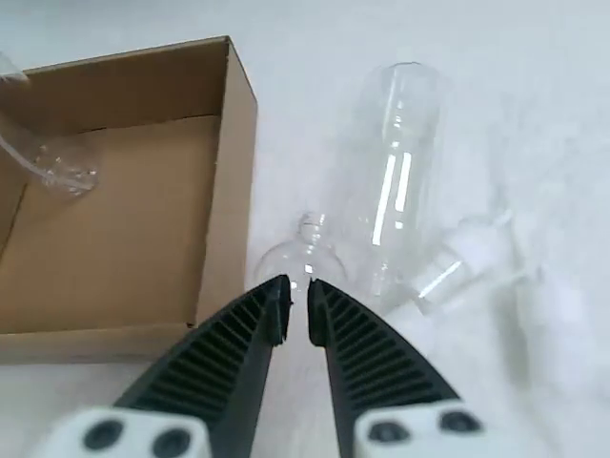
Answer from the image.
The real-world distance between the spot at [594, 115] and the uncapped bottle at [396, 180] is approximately 11.5 cm.
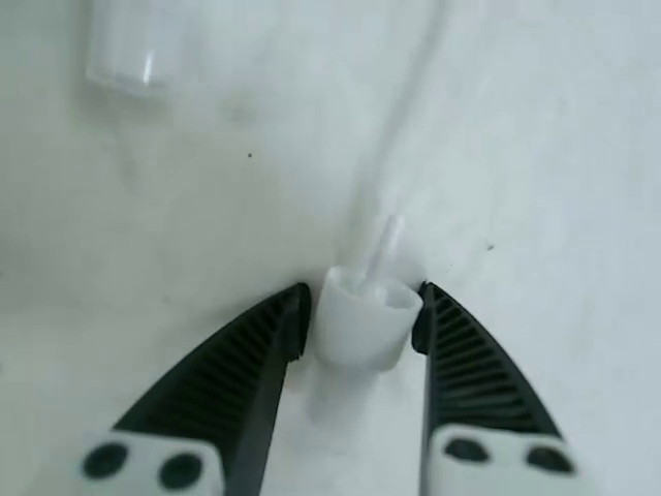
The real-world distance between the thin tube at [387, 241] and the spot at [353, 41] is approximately 5.6 cm.
